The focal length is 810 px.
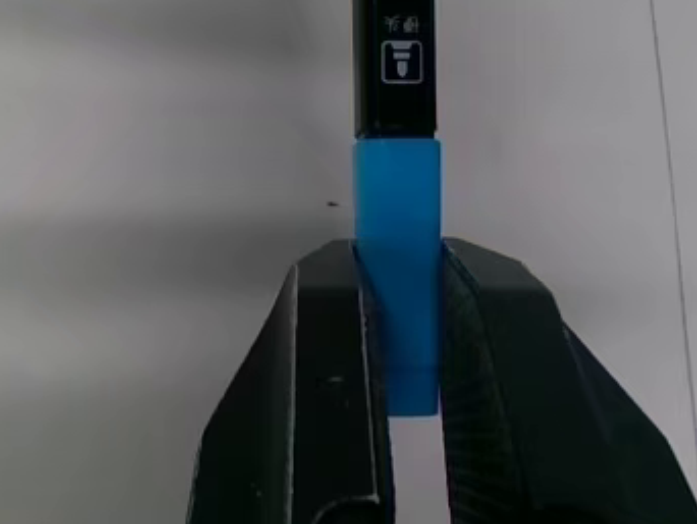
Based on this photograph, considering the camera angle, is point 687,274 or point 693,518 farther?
point 687,274

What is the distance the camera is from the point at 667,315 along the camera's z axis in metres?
0.24

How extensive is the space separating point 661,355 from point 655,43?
9.4 cm

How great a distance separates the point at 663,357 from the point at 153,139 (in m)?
0.16

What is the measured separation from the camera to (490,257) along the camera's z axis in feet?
0.30

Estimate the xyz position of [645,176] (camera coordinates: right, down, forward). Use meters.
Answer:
(0.085, -0.025, 0.239)

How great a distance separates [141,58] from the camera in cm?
15.5

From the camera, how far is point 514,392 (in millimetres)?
69

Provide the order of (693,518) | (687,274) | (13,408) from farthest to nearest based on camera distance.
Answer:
(687,274), (13,408), (693,518)

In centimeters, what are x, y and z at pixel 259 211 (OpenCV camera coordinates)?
(-1.8, -1.1, 16.4)

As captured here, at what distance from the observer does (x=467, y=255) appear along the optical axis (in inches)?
3.67

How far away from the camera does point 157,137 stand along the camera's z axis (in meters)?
0.15

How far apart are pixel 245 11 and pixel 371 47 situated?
0.08m

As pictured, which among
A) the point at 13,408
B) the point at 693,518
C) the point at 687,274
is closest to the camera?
the point at 693,518

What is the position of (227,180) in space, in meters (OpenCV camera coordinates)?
(-0.025, -0.017, 0.162)

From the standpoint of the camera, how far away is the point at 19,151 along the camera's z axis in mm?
141

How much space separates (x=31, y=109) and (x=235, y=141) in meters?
0.04

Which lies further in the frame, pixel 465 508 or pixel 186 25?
pixel 186 25

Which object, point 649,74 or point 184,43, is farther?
point 649,74

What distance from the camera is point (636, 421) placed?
0.229ft

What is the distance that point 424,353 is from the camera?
0.10 meters

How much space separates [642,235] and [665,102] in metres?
0.04
